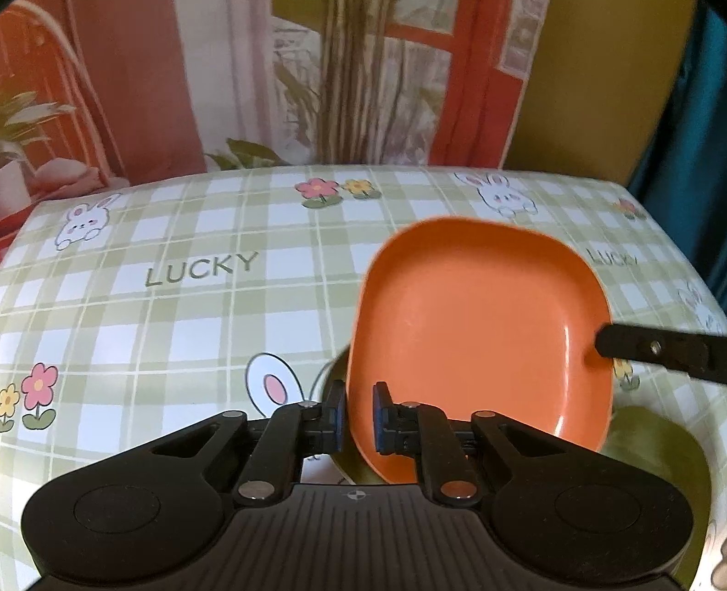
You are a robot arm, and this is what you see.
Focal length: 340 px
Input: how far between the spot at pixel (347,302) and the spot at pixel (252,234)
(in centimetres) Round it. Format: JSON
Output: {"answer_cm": 11}
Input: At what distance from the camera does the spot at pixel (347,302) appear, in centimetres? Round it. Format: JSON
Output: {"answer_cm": 24}
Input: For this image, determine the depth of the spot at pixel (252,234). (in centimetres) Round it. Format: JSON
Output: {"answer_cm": 28}
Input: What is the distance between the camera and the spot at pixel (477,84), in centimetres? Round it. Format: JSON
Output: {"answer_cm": 34}
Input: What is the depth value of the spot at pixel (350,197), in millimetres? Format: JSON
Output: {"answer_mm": 324}
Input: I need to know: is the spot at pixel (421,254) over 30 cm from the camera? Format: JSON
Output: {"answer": false}
